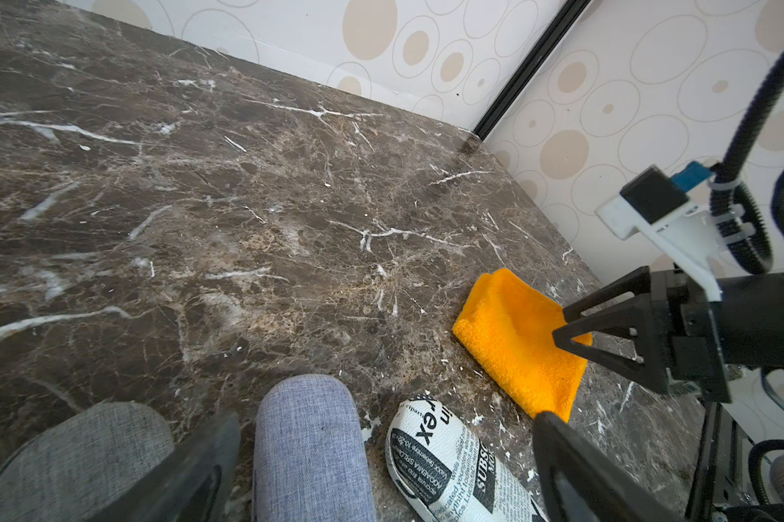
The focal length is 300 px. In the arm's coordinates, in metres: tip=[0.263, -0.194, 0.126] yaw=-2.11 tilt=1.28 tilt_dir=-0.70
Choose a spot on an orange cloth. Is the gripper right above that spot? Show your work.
Orange cloth: pixel (507, 321)
Spot straight below the gripper: (308, 476)
Error right in the picture ≈ 0.197 m
Error up in the picture ≈ 0.146 m
Picture right, in the arm's axes = (cos(yaw), sin(yaw)) = (cos(-2.11), sin(-2.11)) = (-0.513, -0.858)
Picture up, in the arm's axes = (-sin(yaw), cos(yaw)) = (0.858, -0.513)
Move = error right · picture right + error up · picture up = 0.197 · (-0.513, -0.858) + 0.146 · (0.858, -0.513) = (0.024, -0.244) m
New position = tip + move = (0.263, -0.194) + (0.024, -0.244) = (0.287, -0.438) m
Length of the move = √(0.024² + (-0.244)²) = 0.245 m
Lined up (within 0.02 m)? 0.245 ≥ 0.02, so no
